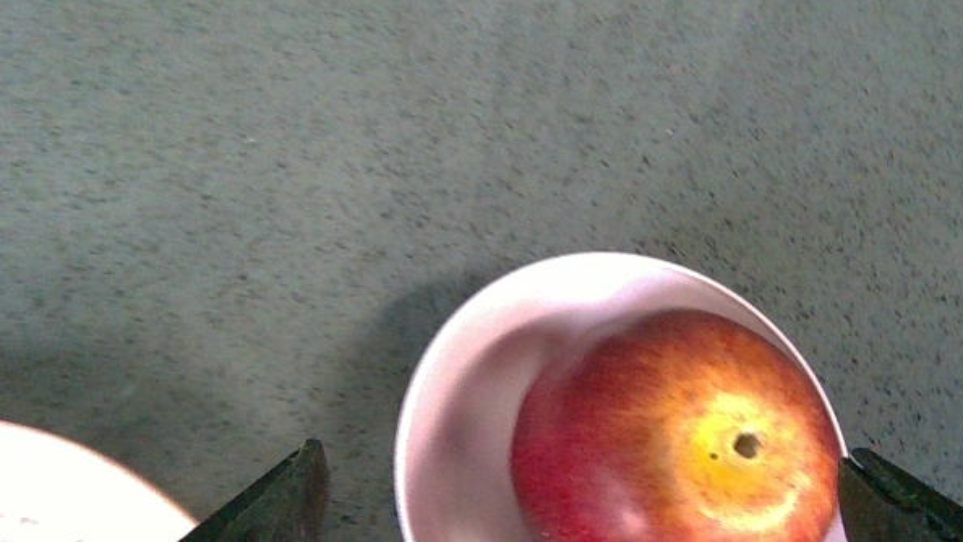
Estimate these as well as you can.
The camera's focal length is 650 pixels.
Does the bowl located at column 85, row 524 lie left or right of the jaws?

left

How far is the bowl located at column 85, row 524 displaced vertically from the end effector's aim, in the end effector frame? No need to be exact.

5 centimetres down

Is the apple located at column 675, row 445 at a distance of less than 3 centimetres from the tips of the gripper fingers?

no

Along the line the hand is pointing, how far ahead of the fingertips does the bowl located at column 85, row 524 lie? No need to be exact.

4 centimetres

